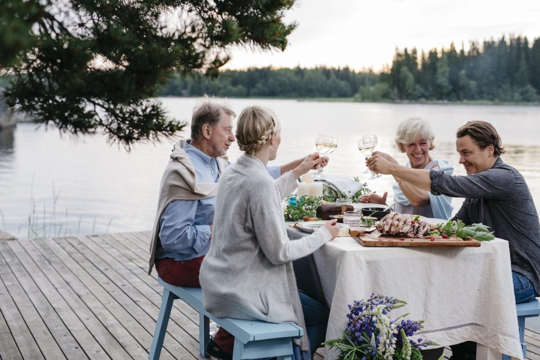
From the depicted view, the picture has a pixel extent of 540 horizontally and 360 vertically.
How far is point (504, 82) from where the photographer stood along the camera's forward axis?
138ft

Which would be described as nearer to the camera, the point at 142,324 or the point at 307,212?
the point at 307,212

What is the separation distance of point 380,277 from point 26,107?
1370 millimetres

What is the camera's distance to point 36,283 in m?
4.52

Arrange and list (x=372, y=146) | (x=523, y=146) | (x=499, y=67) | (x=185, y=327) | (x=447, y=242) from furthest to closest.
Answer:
(x=499, y=67)
(x=523, y=146)
(x=185, y=327)
(x=372, y=146)
(x=447, y=242)

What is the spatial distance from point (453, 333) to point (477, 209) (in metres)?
0.69

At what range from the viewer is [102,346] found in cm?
335

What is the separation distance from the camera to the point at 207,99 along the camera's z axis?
121 inches

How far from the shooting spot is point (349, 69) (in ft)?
137

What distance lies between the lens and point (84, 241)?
594 cm

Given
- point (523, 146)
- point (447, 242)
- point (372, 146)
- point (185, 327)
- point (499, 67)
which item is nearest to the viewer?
point (447, 242)

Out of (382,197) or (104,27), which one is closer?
(104,27)

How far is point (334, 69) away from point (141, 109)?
3699 cm

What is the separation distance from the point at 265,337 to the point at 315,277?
0.51 m

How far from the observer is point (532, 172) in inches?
649

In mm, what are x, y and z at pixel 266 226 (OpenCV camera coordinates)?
(-14, 169, 2170)

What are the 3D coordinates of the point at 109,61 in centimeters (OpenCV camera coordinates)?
(-45, -33, 169)

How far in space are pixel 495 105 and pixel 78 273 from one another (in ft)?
148

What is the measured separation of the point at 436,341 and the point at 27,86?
1754 millimetres

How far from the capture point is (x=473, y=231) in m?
2.36

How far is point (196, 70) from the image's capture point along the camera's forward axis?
203cm

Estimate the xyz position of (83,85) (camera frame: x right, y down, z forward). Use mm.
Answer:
(-501, -254, 1620)

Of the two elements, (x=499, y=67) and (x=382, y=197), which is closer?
(x=382, y=197)
